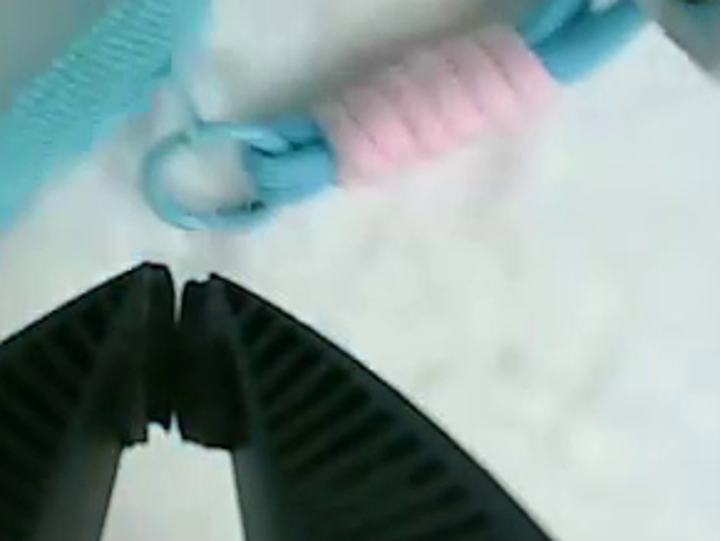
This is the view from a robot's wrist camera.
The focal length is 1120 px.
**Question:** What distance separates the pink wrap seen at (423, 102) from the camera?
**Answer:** It's about 0.175 m away.

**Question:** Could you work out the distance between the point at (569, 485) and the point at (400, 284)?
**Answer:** They're about 0.046 m apart.

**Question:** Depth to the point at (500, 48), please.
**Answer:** It's roughly 0.174 m from the lens.

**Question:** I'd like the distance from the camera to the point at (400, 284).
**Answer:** 0.187 m, roughly.

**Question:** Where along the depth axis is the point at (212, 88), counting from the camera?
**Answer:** I'd estimate 0.176 m.

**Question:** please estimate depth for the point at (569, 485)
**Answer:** The point at (569, 485) sits about 0.199 m away.

